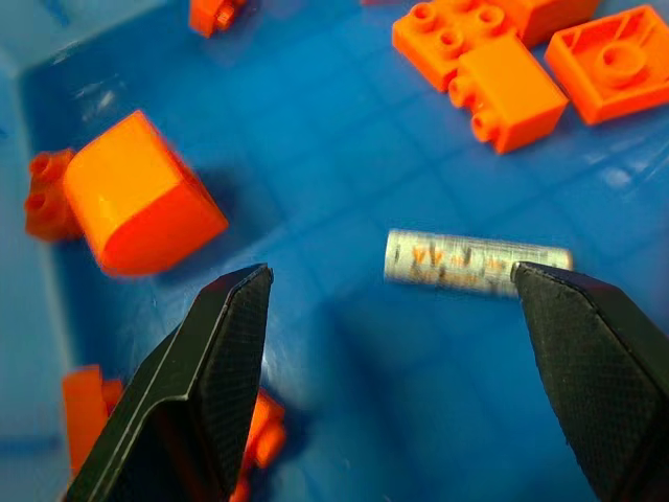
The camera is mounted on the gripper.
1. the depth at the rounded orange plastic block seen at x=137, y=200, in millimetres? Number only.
112
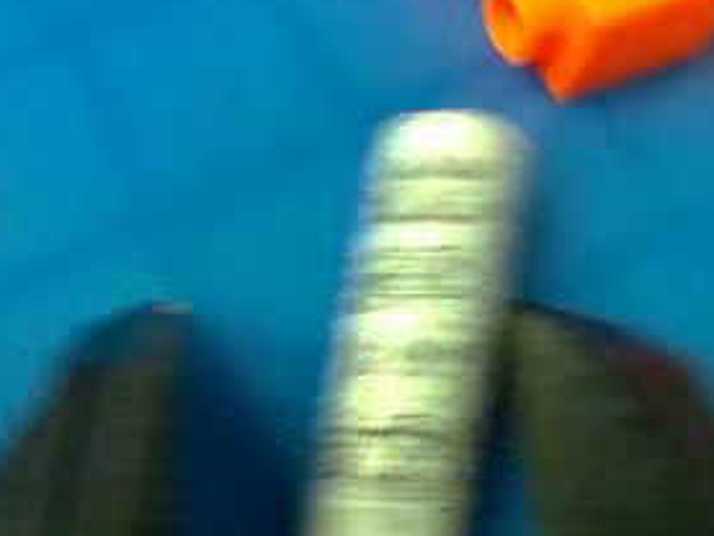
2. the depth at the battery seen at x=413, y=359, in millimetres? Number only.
99
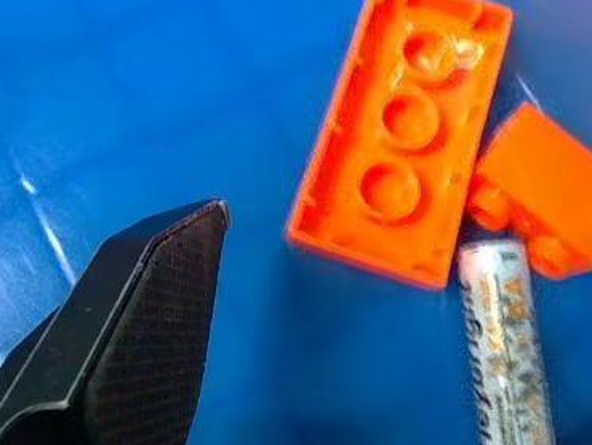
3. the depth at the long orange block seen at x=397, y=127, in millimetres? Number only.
122
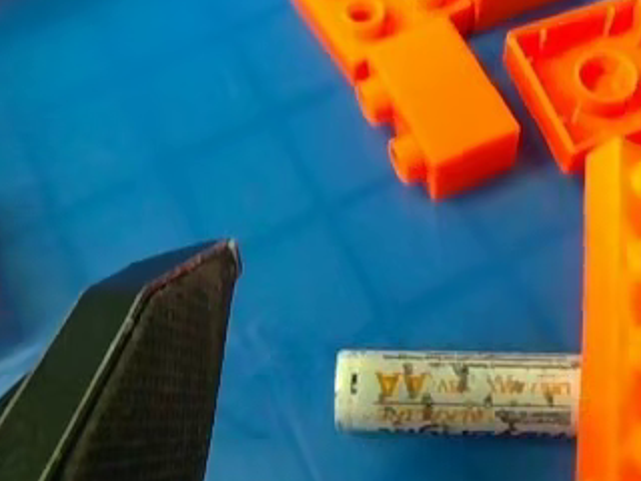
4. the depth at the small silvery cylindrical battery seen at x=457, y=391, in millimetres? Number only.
137
